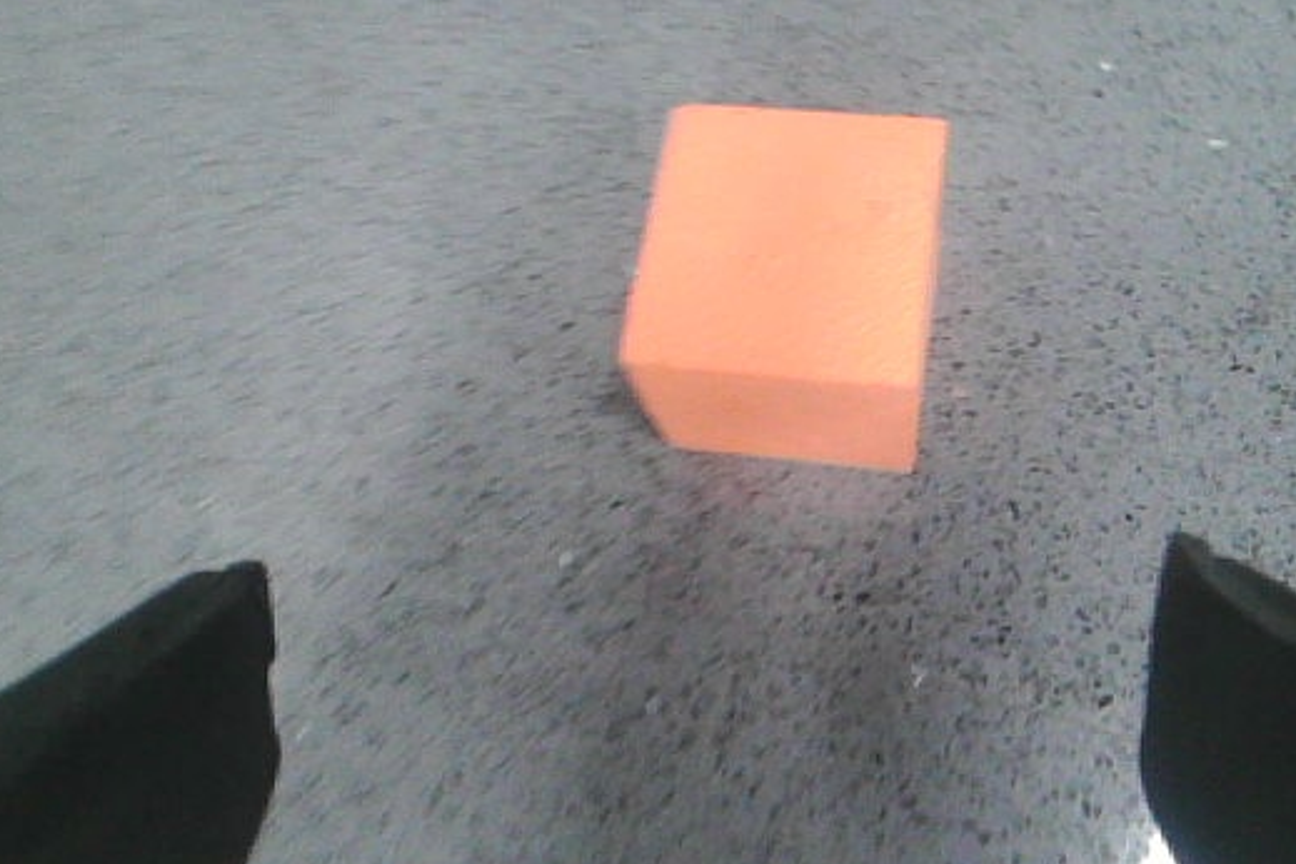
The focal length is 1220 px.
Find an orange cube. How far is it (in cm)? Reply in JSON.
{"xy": [782, 295], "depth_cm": 24.5}
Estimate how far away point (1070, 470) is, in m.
0.286
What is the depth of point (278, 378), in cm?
32.7
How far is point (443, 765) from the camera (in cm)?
28.5
